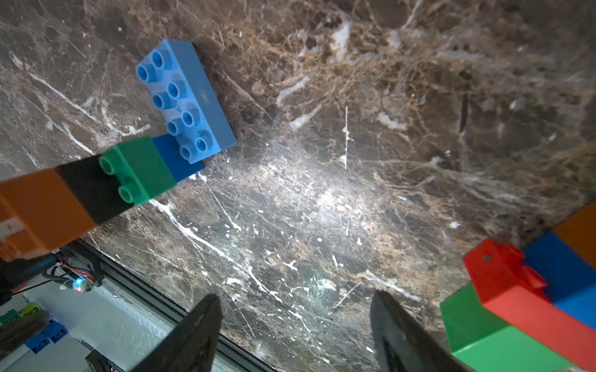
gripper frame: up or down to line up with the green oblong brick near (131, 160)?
up
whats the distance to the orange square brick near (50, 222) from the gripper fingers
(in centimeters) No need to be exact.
12
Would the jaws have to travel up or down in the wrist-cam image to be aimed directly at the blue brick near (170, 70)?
up
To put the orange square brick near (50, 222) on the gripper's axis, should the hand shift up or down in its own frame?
up
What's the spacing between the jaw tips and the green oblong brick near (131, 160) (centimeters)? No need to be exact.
11
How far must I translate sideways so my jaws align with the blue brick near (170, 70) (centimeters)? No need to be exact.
left 8
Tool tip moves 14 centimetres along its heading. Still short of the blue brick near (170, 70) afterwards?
No.
